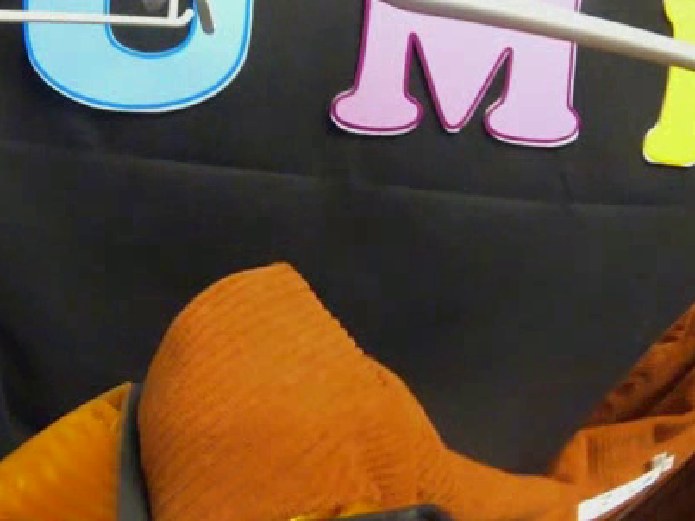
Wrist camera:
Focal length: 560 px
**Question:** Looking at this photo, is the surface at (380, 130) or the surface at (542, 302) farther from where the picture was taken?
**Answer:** the surface at (542, 302)

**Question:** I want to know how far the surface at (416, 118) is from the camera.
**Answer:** 65.6 cm

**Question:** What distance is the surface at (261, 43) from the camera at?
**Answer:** 58.3 cm

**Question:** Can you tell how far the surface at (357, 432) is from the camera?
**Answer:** 12.5 cm

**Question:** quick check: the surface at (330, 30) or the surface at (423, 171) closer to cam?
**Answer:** the surface at (330, 30)

